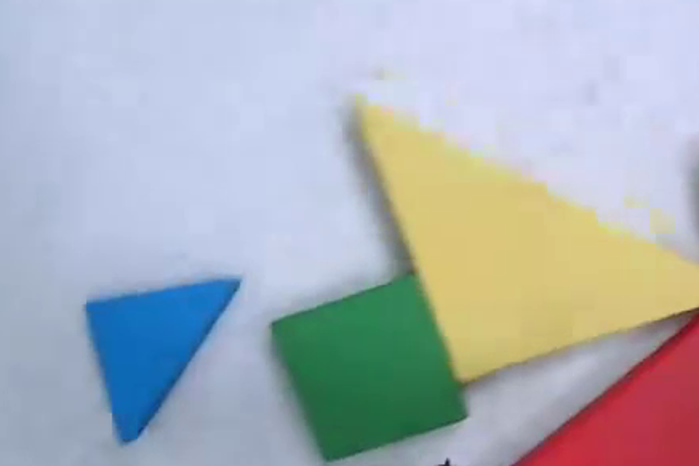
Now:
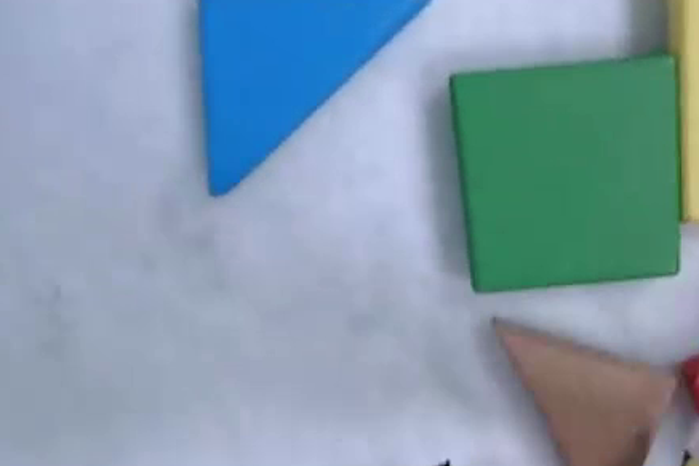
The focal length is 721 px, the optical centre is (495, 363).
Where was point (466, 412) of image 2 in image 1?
out of view
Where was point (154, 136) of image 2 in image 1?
[81, 414]
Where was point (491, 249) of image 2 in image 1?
[324, 432]
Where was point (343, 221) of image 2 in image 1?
[222, 438]
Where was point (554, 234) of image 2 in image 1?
[365, 411]
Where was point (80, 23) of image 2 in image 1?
[19, 352]
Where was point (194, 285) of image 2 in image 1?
out of view
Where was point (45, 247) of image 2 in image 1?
out of view
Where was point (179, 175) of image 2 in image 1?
[102, 436]
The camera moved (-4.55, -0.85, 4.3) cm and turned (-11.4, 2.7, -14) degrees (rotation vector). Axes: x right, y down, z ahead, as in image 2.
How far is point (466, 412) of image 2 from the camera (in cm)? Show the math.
Match in image 1: out of view, so can't triangulate
Estimated depth ≈ 13.8 cm
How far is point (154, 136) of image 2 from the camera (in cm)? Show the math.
Match in image 1: (81, 414)
Lens distortion: small
With the camera's turn undone = (81, 414) rotated by (11.4, -2.7, 14) degrees = (44, 159)
Parallax in x = 44 - 154 = -110 px
Pixels from centre = 44 - 495 = -451 px
Depth = (focal length · move right - pixels from centre · move ahead) / parallax = (721 · (-4.55) - (-451) · 4.3) / (-110) = (-3280.55 - (-1939.3)) / (-110) = -1341.25 / (-110) = 12.2 cm
